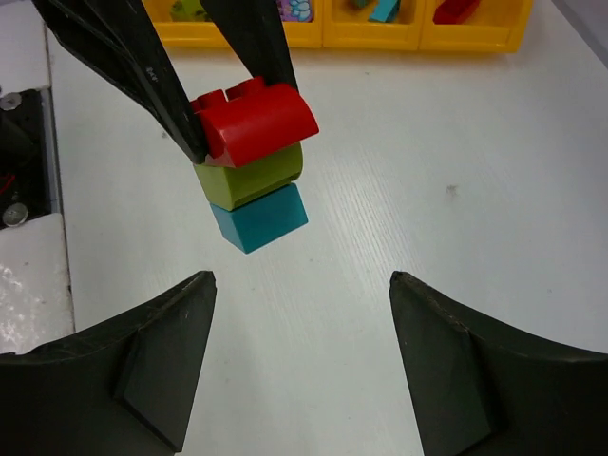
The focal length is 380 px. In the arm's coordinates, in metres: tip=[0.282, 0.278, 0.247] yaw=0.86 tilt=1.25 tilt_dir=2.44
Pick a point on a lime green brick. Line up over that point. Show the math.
Lime green brick: pixel (231, 187)
Going straight down, the gripper lands at: (314, 341)
Error right in the picture ≈ -0.023 m
Error up in the picture ≈ 0.025 m
Picture right, in the arm's axes = (cos(yaw), sin(yaw)) = (cos(0.86), sin(0.86)) = (0.652, 0.758)
Picture up, in the arm's axes = (-sin(yaw), cos(yaw)) = (-0.758, 0.652)
Move = error right × picture right + error up × picture up = -0.023 × (0.652, 0.758) + 0.025 × (-0.758, 0.652) = (-0.034, -0.001) m
Goal = tip + move = (0.282, 0.278) + (-0.034, -0.001) = (0.248, 0.277) m
Length of the move = √((-0.034)² + (-0.001)²) = 0.034 m
Lined up to begin with (within 0.02 m)? 0.034 ≥ 0.02, so no
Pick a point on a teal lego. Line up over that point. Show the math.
Teal lego: pixel (250, 227)
Going straight down, the gripper lands at: (314, 341)
Error right in the picture ≈ -0.019 m
Error up in the picture ≈ 0.019 m
Picture right, in the arm's axes = (cos(yaw), sin(yaw)) = (cos(0.86), sin(0.86)) = (0.652, 0.758)
Picture up, in the arm's axes = (-sin(yaw), cos(yaw)) = (-0.758, 0.652)
Move = error right × picture right + error up × picture up = -0.019 × (0.652, 0.758) + 0.019 × (-0.758, 0.652) = (-0.027, -0.002) m
Goal = tip + move = (0.282, 0.278) + (-0.027, -0.002) = (0.255, 0.276) m
Length of the move = √((-0.027)² + (-0.002)²) = 0.027 m
Lined up to begin with (within 0.02 m)? 0.027 ≥ 0.02, so no
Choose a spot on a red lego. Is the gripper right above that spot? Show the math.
Red lego: pixel (262, 119)
Going straight down, the gripper lands at: (314, 341)
Error right in the picture ≈ -0.009 m
Error up in the picture ≈ 0.038 m
Picture right, in the arm's axes = (cos(yaw), sin(yaw)) = (cos(0.86), sin(0.86)) = (0.652, 0.758)
Picture up, in the arm's axes = (-sin(yaw), cos(yaw)) = (-0.758, 0.652)
Move = error right × picture right + error up × picture up = -0.009 × (0.652, 0.758) + 0.038 × (-0.758, 0.652) = (-0.035, 0.018) m
Goal = tip + move = (0.282, 0.278) + (-0.035, 0.018) = (0.247, 0.296) m
Length of the move = √((-0.035)² + 0.018²) = 0.039 m
Lined up (within 0.02 m)? 0.039 ≥ 0.02, so no
